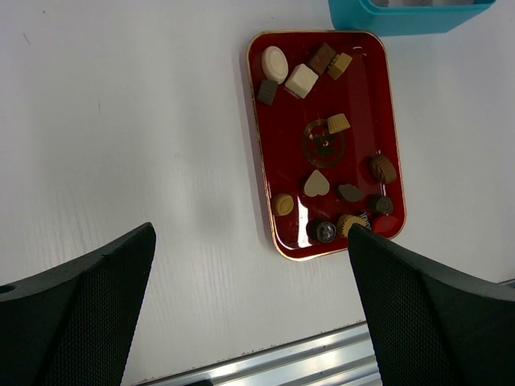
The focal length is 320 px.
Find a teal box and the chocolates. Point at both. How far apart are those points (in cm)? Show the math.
Teal box: pixel (402, 16), depth ≈ 33.1 cm
Chocolates: pixel (302, 80), depth ≈ 33.1 cm
Offset in the image plane ≈ 12.8 cm
Depth offset = 33.1 - 33.1 = 0.0 cm
Total distance = √(offset in the image plane² + depth offset²) = √(12.8² + 0.0²) = 12.8 cm
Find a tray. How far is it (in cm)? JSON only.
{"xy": [362, 89], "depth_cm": 36.7}
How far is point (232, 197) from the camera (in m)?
0.328
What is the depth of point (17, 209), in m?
0.273
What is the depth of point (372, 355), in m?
0.378
